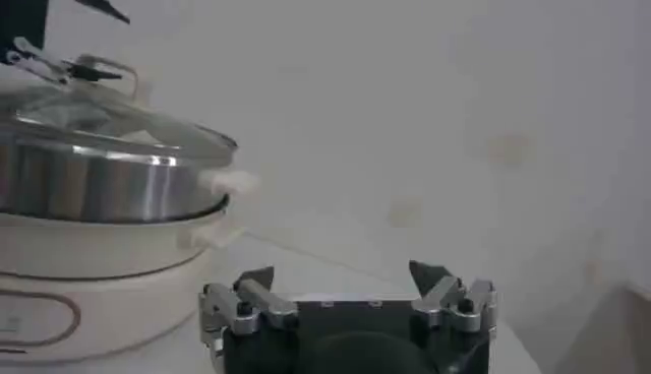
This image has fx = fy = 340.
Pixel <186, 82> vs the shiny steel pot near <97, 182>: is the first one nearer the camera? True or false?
false
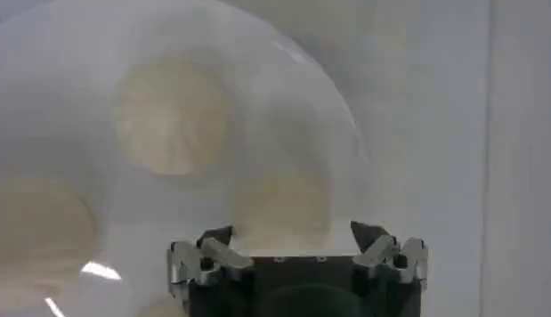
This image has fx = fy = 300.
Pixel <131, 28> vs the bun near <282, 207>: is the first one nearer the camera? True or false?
true
